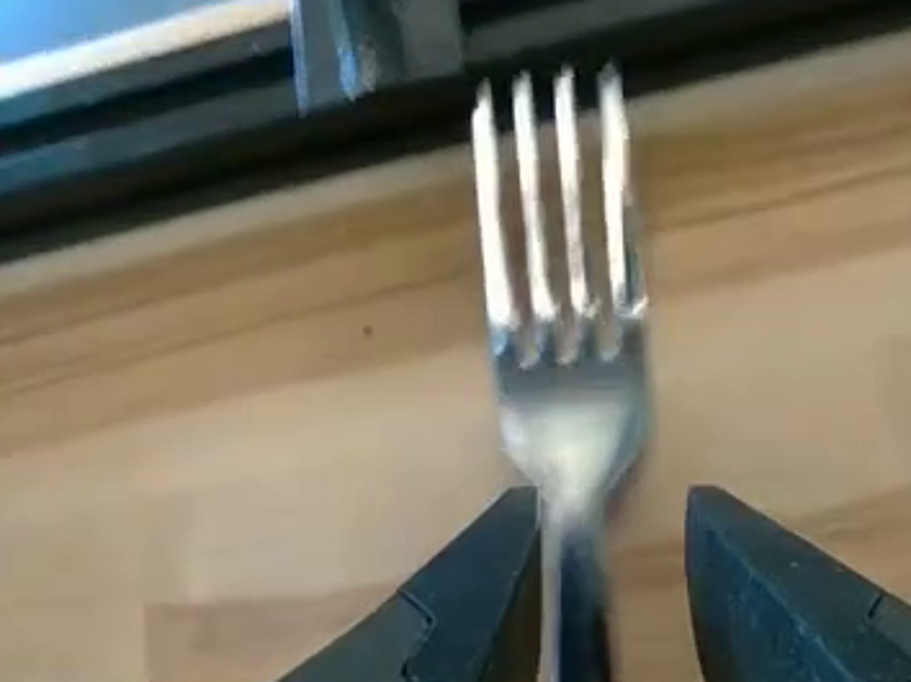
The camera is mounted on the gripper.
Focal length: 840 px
Which side of the black frame rail near (x=101, y=145) is the inner side, facing the fork near (x=562, y=322), in the image, right or left?
Answer:
right
If the fork near (x=562, y=322) were moved to the other side of the black frame rail near (x=101, y=145), which way would it travel in the picture, left or right?
Answer:
left
Discarding the one that sits lower in the picture, which of the black frame rail near (x=101, y=145) or the fork near (x=562, y=322) is kept?
Answer:
the black frame rail
Turn the image a quarter turn counterclockwise. Which of the black frame rail near (x=101, y=145) or the fork near (x=562, y=322) would then be further right?
Answer:
the fork
